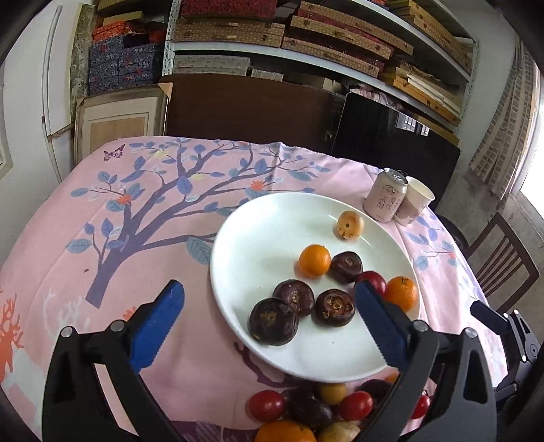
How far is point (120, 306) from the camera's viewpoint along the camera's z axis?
162 millimetres

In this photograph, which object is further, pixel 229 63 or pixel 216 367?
pixel 229 63

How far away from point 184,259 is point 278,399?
6.90 inches

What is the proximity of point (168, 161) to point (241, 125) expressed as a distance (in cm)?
70.4

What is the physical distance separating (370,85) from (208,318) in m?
1.298

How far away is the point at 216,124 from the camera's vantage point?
952 mm

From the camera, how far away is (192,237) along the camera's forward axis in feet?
0.821

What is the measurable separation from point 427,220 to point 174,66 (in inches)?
48.96

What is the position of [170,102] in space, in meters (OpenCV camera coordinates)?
(-0.496, -0.613, 0.848)

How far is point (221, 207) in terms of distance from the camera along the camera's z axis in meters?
0.309

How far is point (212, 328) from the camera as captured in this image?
0.174 m

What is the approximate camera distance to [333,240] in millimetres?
289

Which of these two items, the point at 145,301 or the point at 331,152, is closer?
the point at 145,301

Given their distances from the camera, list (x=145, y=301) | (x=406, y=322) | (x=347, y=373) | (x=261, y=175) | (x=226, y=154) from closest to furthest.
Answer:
(x=406, y=322) < (x=347, y=373) < (x=145, y=301) < (x=261, y=175) < (x=226, y=154)

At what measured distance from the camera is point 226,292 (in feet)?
0.584

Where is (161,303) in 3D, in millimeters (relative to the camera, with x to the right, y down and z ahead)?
(-49, 36, 82)

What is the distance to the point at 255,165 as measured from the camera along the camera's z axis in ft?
1.333
